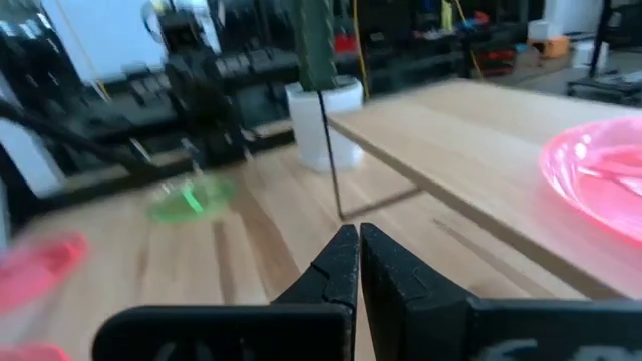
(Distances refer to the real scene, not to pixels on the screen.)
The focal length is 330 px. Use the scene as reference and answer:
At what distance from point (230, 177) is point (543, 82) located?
3.881 metres

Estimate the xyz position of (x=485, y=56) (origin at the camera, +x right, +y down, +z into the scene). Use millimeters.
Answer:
(1900, -1509, 3921)

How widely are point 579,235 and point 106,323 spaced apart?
0.601 ft

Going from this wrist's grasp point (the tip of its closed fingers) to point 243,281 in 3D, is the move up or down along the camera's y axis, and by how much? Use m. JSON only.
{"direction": "down", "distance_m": 0.096}

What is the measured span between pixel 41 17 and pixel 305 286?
354.1 centimetres

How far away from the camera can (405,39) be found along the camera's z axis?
2320 mm

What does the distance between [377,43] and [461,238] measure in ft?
7.085

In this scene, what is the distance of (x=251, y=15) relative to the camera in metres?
1.321

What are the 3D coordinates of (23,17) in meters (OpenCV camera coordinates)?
(-2.387, -1.281, 2.534)

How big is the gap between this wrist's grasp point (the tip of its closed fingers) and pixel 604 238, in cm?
12.1

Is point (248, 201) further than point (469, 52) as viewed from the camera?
No

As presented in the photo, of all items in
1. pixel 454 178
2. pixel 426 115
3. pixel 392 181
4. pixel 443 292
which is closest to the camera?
pixel 443 292

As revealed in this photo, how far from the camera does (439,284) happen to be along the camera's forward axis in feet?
0.214

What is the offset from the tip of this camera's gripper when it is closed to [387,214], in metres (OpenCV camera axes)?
(0.071, 0.027, 0.338)

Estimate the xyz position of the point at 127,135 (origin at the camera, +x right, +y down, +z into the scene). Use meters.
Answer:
(-0.566, -0.128, 0.913)

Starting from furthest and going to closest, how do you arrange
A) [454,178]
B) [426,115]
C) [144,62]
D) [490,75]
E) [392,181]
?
[490,75] → [144,62] → [392,181] → [426,115] → [454,178]

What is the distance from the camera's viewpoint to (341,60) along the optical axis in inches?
92.22

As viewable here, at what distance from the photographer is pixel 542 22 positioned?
14.167 ft

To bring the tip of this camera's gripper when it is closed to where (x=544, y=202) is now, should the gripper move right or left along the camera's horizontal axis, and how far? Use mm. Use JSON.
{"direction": "right", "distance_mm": 108}

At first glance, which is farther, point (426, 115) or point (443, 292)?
point (426, 115)

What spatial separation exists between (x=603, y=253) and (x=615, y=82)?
12.015 ft

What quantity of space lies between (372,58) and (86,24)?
2256mm

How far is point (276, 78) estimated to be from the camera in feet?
3.281

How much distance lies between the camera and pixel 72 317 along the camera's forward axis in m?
0.360

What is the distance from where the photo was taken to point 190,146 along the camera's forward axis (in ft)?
2.413

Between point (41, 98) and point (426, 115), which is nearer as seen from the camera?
point (426, 115)

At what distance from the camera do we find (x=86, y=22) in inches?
99.52
